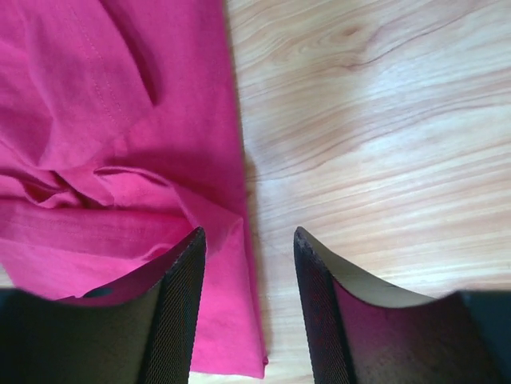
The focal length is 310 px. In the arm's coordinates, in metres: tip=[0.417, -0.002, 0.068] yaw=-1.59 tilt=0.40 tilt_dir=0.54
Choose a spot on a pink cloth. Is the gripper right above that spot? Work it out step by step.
Pink cloth: at (121, 156)
Going straight down, the gripper lands at: (268, 183)
Gap right in the picture ≈ -0.091 m
Gap up in the picture ≈ 0.013 m
Picture right, in the arm's axes = (cos(yaw), sin(yaw)) = (cos(-1.59), sin(-1.59)) = (-0.019, -1.000)
Picture up, in the arm's axes = (-sin(yaw), cos(yaw)) = (1.000, -0.019)
Move = gap right · picture right + gap up · picture up = -0.091 · (-0.019, -1.000) + 0.013 · (1.000, -0.019) = (0.015, 0.091) m
Target = tip + move = (0.417, -0.002) + (0.015, 0.091) = (0.432, 0.089) m
Distance to move = √(0.015² + 0.091²) = 0.092 m
Lined up (within 0.02 m)? 0.092 ≥ 0.02, so no
